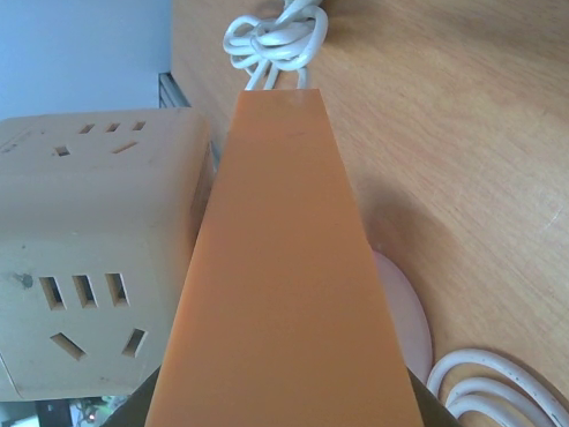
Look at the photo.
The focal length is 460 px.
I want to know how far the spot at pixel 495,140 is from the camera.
roughly 20.3 cm
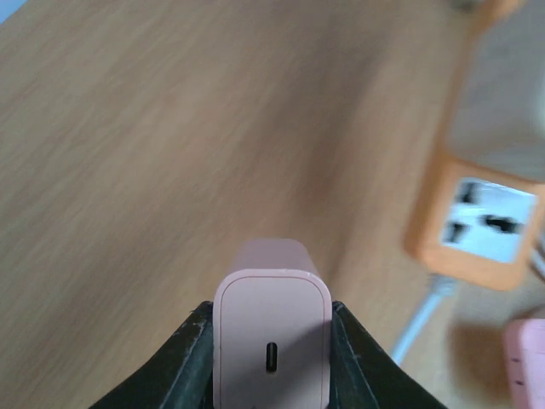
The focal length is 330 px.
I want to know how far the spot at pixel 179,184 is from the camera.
roughly 29.6 cm
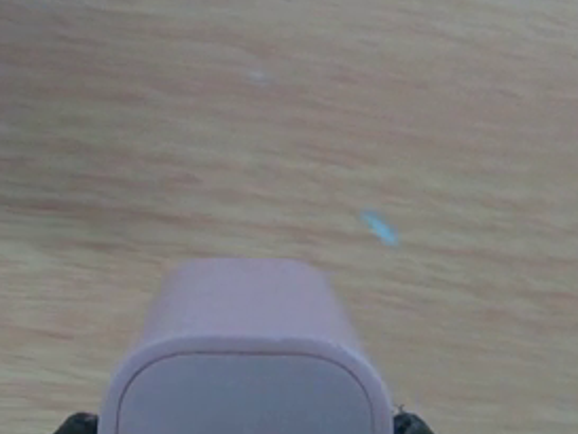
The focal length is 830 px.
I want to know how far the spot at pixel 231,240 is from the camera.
roughly 17.9 cm
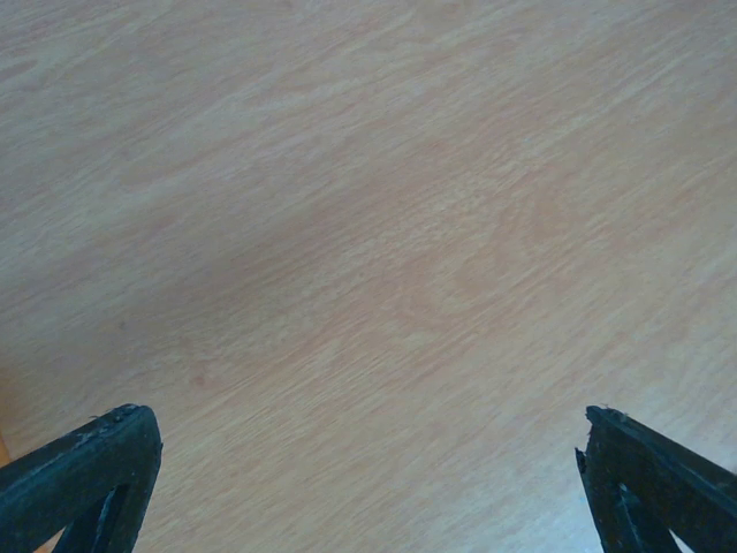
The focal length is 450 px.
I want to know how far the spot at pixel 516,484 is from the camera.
roughly 24.9 cm
